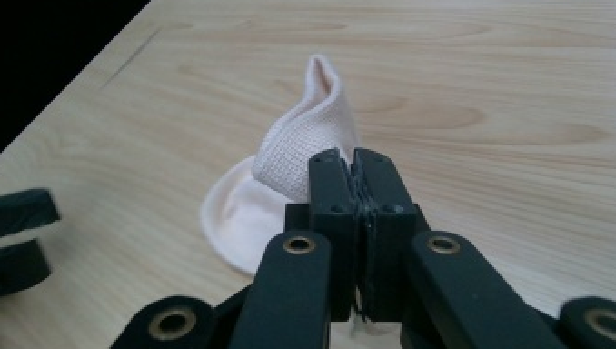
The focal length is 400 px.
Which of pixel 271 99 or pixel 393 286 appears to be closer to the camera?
pixel 393 286

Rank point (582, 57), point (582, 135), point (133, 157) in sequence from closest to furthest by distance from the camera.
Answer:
point (582, 135), point (582, 57), point (133, 157)

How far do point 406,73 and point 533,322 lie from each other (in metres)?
0.192

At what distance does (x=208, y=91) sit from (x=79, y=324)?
0.175 metres

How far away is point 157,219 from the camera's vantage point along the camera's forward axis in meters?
0.246

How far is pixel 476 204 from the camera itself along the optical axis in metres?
0.167

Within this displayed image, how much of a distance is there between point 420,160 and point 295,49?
14.4cm

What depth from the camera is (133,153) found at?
297mm

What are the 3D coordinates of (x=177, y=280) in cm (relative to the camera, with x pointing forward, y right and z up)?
(21.2, -6.9, -5.6)

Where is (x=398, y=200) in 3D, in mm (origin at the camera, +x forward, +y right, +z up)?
(82, 19, -5)

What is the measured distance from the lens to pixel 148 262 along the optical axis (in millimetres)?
228

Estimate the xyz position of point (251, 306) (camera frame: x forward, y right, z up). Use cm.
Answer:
(5.8, -0.8, -1.9)

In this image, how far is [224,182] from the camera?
0.233 meters

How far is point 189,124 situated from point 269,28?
0.104 m

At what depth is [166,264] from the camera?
8.74 inches

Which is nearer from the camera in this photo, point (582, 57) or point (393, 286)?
point (393, 286)

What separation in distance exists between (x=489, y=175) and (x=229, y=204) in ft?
0.442

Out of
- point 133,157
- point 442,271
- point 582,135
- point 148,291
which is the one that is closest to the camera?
point 442,271

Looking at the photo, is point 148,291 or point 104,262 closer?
point 148,291

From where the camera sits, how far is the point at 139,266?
0.230 meters

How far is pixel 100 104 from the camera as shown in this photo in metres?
0.367

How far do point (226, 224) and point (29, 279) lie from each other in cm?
9.7

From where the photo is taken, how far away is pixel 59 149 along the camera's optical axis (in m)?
0.351
